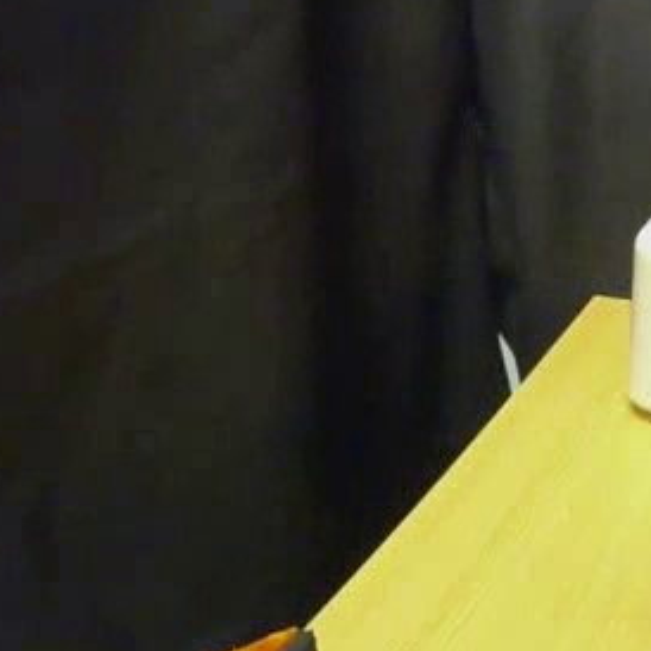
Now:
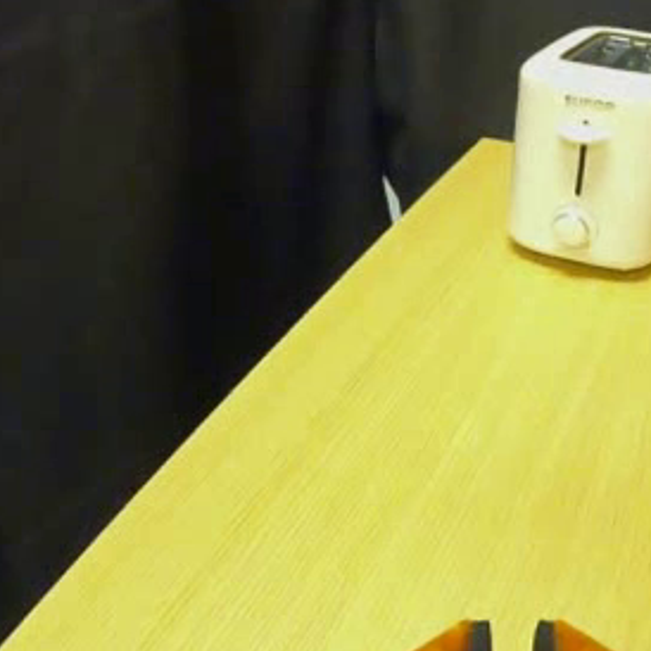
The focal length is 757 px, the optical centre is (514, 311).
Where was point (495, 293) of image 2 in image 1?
[619, 454]
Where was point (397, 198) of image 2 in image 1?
[515, 356]
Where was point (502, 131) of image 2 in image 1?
[616, 293]
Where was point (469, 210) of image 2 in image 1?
[589, 371]
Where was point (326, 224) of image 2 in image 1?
[447, 383]
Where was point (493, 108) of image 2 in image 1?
[604, 266]
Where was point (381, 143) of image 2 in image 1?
[496, 302]
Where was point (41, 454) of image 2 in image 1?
[181, 601]
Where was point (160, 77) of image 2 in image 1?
[291, 249]
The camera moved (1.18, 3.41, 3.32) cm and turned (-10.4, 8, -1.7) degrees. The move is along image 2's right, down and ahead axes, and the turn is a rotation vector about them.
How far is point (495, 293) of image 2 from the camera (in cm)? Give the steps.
Same point in image 1: (619, 454)
Lens distortion: too large to triangulate
Depth ≈ 54.3 cm
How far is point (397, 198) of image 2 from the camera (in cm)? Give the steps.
Same point in image 1: (515, 356)
Lens distortion: too large to triangulate
Depth ≈ 87.5 cm
